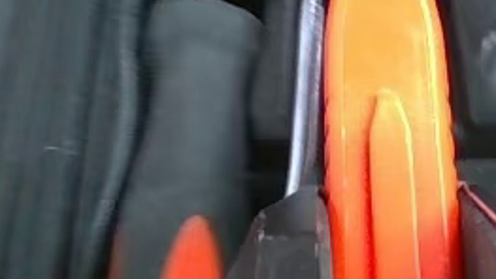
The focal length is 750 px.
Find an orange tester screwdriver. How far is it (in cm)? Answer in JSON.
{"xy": [385, 93], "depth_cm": 9.8}
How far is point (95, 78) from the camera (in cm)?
13.2
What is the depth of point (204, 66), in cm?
13.0
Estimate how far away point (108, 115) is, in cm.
12.9
